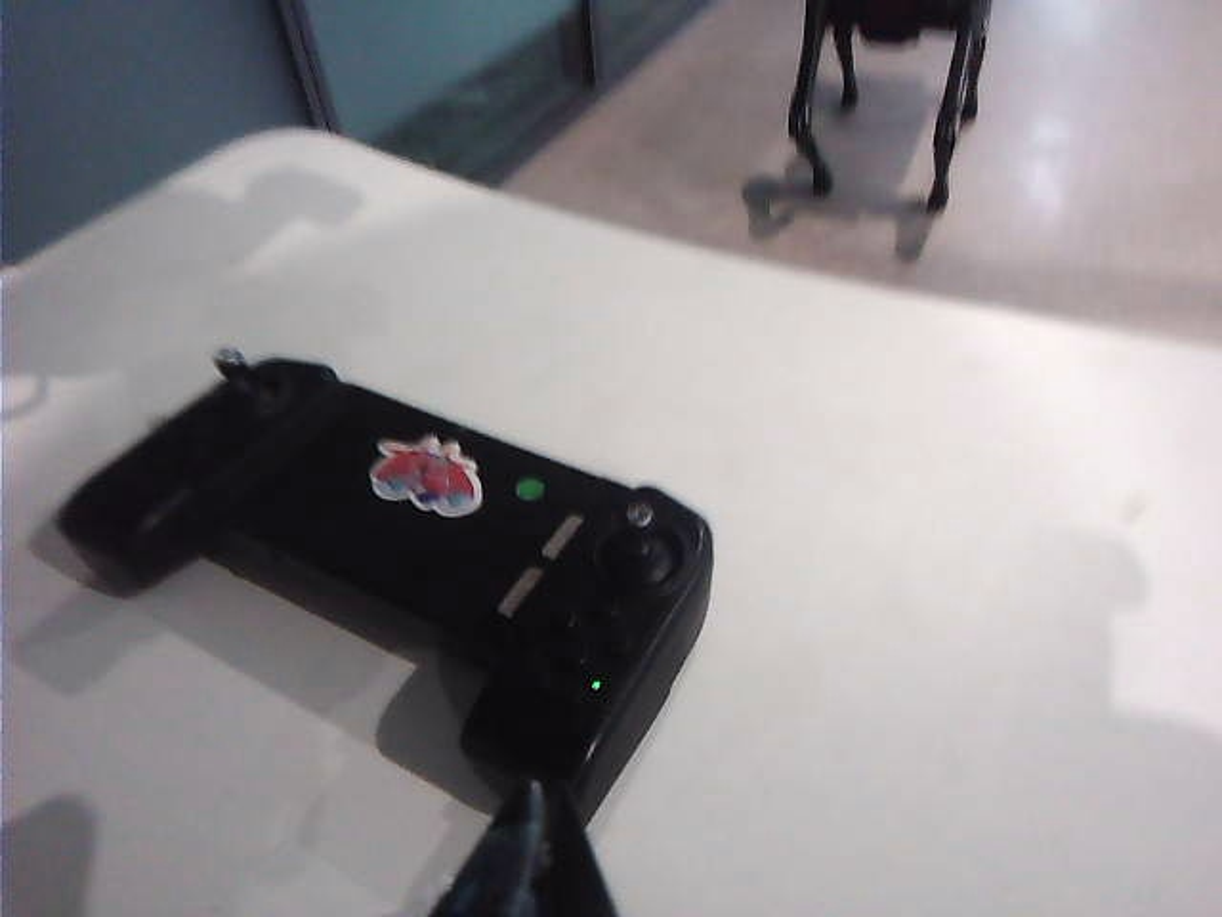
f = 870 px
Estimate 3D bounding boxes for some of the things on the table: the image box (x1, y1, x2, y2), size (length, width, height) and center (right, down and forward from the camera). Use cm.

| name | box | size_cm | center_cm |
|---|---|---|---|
| black game controller | [59, 352, 712, 820] | [20.9, 10.5, 4.2] | [-7.2, 3.3, 30.1] |

